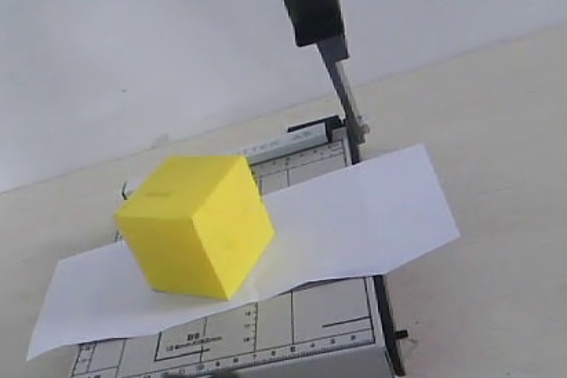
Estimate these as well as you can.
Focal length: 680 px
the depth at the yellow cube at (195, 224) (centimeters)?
The camera is 35.5 centimeters from the yellow cube at (195, 224).
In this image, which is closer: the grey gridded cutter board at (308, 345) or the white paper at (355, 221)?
That's the grey gridded cutter board.
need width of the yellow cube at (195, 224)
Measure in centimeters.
About 8.1 centimeters.
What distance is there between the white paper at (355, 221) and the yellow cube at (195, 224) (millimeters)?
My estimate is 102 millimeters.
